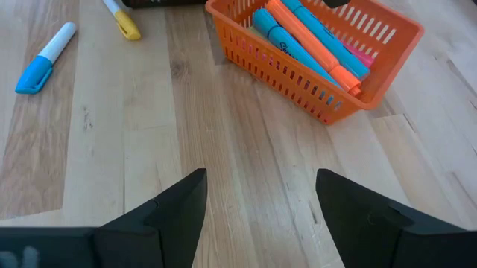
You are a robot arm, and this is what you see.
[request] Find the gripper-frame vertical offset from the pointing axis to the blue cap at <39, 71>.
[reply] Up: 3.5 cm
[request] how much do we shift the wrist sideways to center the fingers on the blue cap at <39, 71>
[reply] Left: 18.8 cm
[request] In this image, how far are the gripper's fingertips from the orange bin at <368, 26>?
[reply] About 20.5 cm
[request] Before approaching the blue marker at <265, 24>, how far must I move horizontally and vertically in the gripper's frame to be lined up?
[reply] Right: 1.3 cm; up: 7.3 cm
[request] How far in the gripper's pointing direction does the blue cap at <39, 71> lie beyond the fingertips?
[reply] About 12.1 cm
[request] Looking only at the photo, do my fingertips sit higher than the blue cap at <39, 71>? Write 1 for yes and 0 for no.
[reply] 0
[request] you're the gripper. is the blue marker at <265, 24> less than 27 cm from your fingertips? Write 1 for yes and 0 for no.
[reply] 1
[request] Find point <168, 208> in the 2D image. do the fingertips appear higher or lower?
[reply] Higher
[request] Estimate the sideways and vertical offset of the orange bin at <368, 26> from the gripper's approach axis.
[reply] Right: 11.2 cm; up: 7.3 cm
